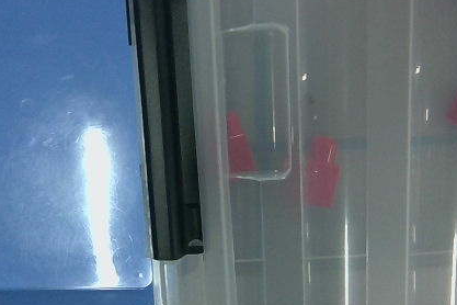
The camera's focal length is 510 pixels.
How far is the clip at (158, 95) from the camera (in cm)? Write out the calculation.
Actual size ≈ 2.7 cm
Edge pixels: (140, 97), (191, 94)
Size in the image = sqrt((191 - 140)^2 + (97 - 94)^2) = 51 px
Depth = focal length * actual size / size in the image = 510 * 2.7 / 51 = 27.0 cm
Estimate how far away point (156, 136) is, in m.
0.28
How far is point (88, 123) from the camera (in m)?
0.45
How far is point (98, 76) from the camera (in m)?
0.44
